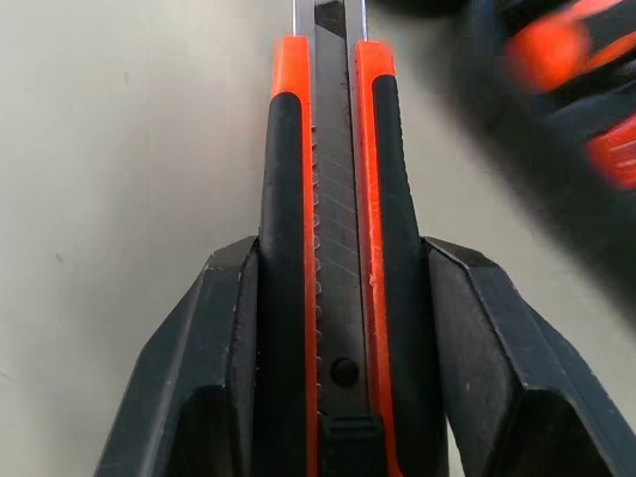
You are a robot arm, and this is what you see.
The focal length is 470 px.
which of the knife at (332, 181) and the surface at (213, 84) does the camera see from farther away the surface at (213, 84)
